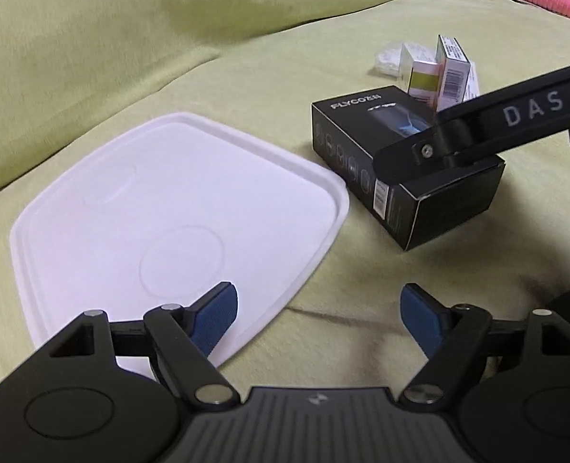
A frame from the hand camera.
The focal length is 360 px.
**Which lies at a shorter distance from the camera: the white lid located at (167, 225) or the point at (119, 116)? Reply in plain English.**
Comparing how far the white lid located at (167, 225) and the point at (119, 116) are from the camera, the nearer is the white lid located at (167, 225).

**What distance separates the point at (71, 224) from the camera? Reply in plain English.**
The depth of the point at (71, 224) is 29.2 centimeters.

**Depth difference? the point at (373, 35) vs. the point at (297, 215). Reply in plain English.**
Measured from the camera, the point at (373, 35) sits behind the point at (297, 215) by 27.4 centimeters.

